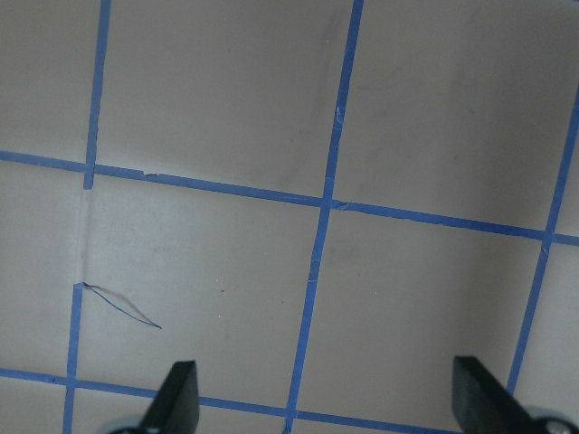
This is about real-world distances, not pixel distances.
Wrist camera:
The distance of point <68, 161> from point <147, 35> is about fifteen centimetres.
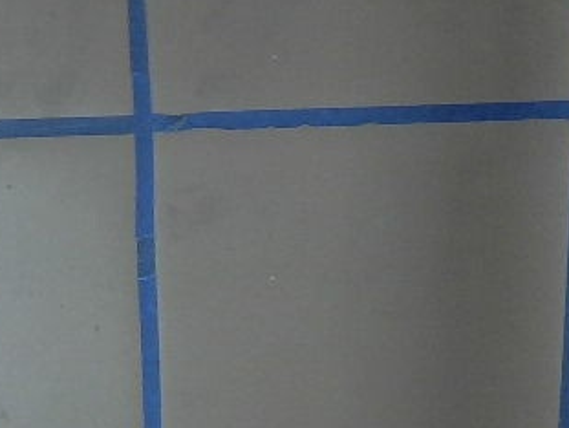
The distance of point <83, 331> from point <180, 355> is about six centimetres.
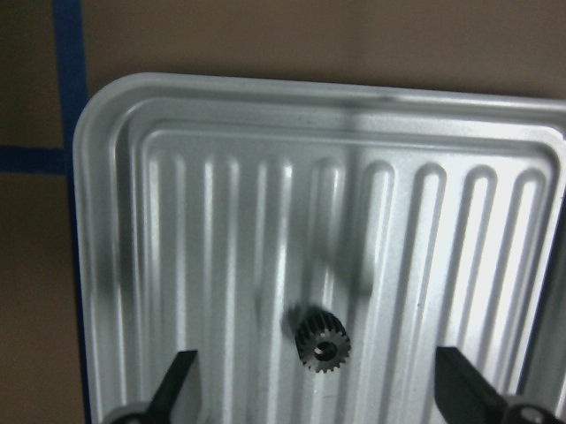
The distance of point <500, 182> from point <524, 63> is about five centimetres.
